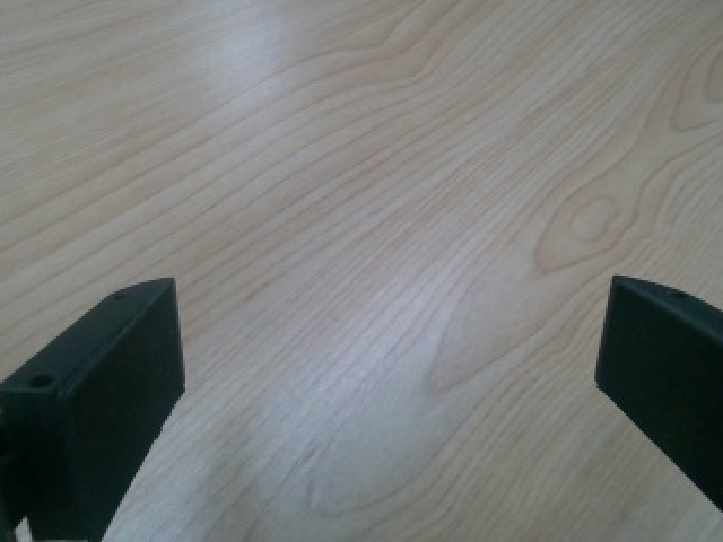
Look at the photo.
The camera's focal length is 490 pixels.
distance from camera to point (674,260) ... 16.7 cm.
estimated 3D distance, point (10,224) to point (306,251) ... 9.8 cm.
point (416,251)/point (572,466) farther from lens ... Point (416,251).
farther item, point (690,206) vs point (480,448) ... Point (690,206).
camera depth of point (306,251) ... 15.7 cm.
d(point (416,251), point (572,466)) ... 7.5 cm.
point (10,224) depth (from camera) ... 15.4 cm.
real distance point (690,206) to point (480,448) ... 12.2 cm.
